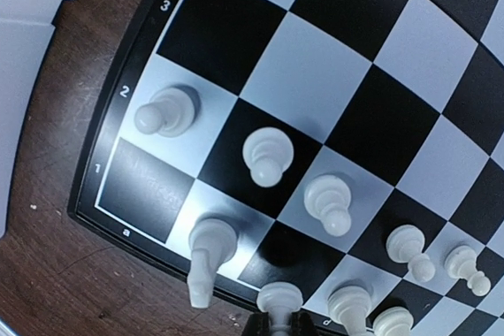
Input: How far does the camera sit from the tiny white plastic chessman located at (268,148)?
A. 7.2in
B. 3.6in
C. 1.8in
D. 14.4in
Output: B
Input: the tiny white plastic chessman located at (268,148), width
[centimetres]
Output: 1.6cm
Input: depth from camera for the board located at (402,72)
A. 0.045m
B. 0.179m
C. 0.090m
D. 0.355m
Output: C
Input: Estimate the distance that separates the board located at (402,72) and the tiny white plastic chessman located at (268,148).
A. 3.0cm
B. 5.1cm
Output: B
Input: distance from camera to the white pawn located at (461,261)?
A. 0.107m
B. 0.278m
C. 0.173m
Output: A
